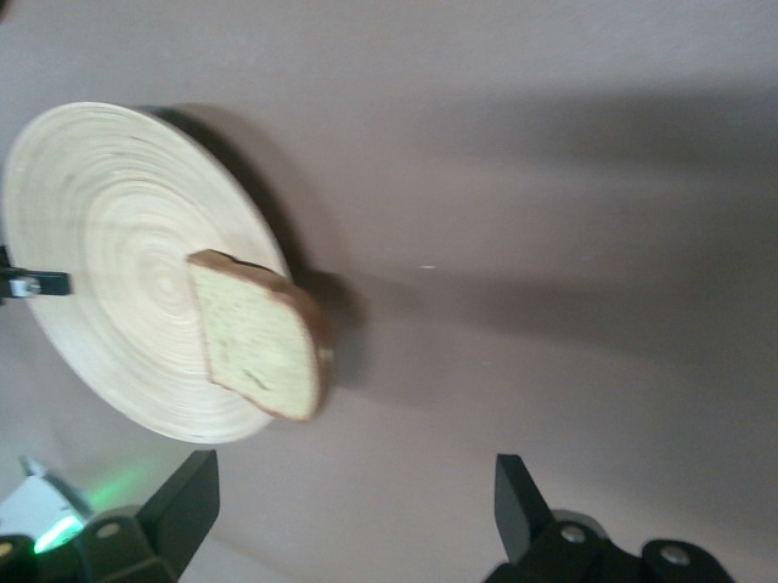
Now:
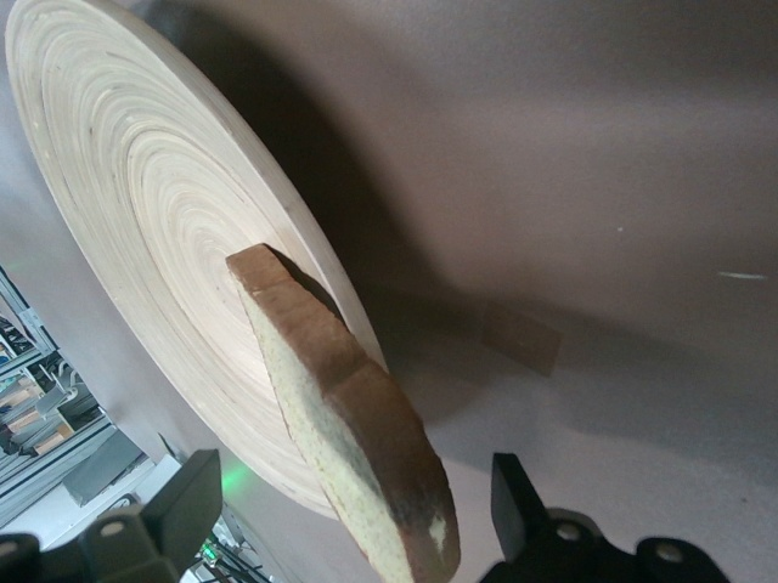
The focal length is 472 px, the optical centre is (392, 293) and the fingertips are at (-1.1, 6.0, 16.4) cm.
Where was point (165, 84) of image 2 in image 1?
[169, 153]
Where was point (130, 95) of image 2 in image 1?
[128, 158]
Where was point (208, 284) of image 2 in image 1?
[141, 288]
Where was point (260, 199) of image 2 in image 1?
[219, 219]
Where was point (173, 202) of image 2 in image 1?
[129, 228]
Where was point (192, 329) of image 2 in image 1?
[113, 329]
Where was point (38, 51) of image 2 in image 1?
[60, 126]
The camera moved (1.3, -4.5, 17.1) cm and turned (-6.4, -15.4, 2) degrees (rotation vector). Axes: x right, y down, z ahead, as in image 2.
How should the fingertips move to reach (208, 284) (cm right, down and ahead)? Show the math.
Match in image 1: (141, 288)
Lens distortion: small
Corrected for the turn = (141, 288) rotated by (6.4, 15.4, -2) degrees = (285, 244)
Parallax in x = 285 − 208 = 77 px
Pixels from centre = 285 − 392 = -107 px
Depth = (focal length × move right − pixels from centre × move ahead) ÷ parallax = (472 × 1.3 − (-107) × 17.1) ÷ 77 = (613.6 − (-1829.7)) ÷ 77 = 2443.3 ÷ 77 = 31.7 cm
Right of the camera = (x − centre x) × depth ÷ focal length = (208 − 392) × 31.7 ÷ 472 = -12.4 cm
Down from the camera = (y − centre y) × depth ÷ focal length = (284 − 293) × 31.7 ÷ 472 = -0.6 cm
From the fingertips = (right, down, depth) − fingertips = (-12.4, -0.6, 31.7) − (-1.1, 6.0, 16.4) = (-11.3, -6.6, 15.3) cm
Between the fingers? no
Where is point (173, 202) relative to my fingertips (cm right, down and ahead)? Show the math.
Match in image 1: (129, 228)
Lens distortion: small
Corrected for the turn = (129, 228) rotated by (6.4, 15.4, -2) degrees = (271, 189)
Parallax in x = 271 − 173 = 98 px
Pixels from centre = 271 − 392 = -121 px
Depth = (focal length × move right − pixels from centre × move ahead) ÷ parallax = (472 × 1.3 − (-121) × 17.1) ÷ 98 = (613.6 − (-2069.1)) ÷ 98 = 2682.7 ÷ 98 = 27.4 cm
Right of the camera = (x − centre x) × depth ÷ focal length = (173 − 392) × 27.4 ÷ 472 = -12.7 cm
Down from the camera = (y − centre y) × depth ÷ focal length = (202 − 293) × 27.4 ÷ 472 = -5.3 cm
From the fingertips = (right, down, depth) − fingertips = (-12.7, -5.3, 27.4) − (-1.1, 6.0, 16.4) = (-11.6, -11.3, 11.0) cm
Between the fingers? no
